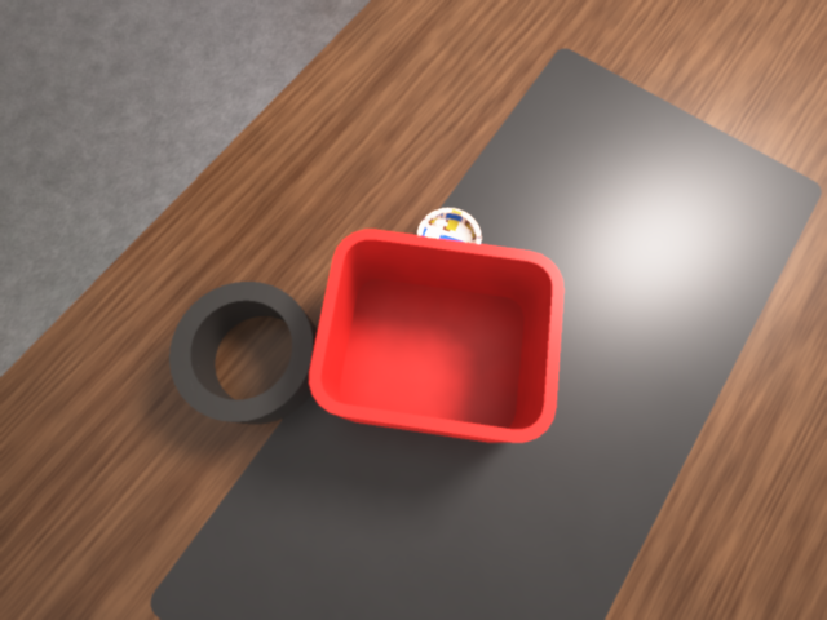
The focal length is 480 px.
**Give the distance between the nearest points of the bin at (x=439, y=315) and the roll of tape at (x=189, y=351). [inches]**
0.4

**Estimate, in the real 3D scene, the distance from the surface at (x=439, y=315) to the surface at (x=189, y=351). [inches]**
7.9

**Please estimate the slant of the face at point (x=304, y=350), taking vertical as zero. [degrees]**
89

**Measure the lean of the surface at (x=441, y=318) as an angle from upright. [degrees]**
90

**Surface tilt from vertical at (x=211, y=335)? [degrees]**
0

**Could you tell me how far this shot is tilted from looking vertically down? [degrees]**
16

